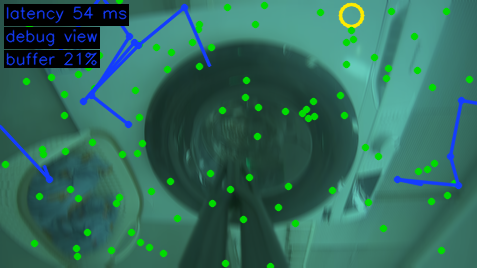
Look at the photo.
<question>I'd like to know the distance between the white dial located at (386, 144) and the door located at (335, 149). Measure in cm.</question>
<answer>12.3</answer>
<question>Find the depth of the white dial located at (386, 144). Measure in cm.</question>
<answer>40.1</answer>
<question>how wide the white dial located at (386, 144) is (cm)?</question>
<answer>5.1</answer>
